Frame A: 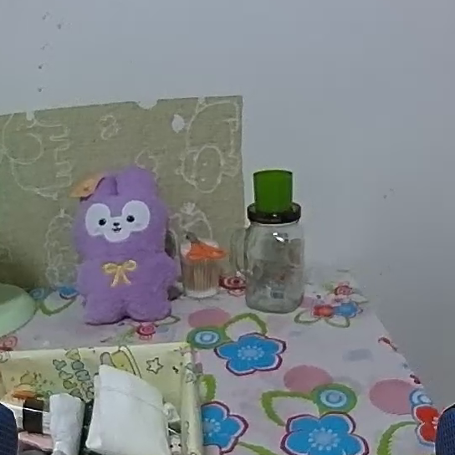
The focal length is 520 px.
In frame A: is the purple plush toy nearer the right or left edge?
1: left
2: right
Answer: 1
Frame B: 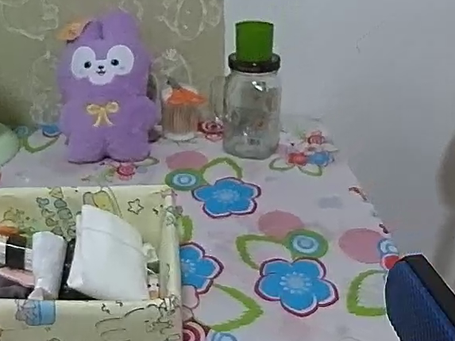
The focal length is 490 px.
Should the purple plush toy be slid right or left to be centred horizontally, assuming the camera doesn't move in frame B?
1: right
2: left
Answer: 1
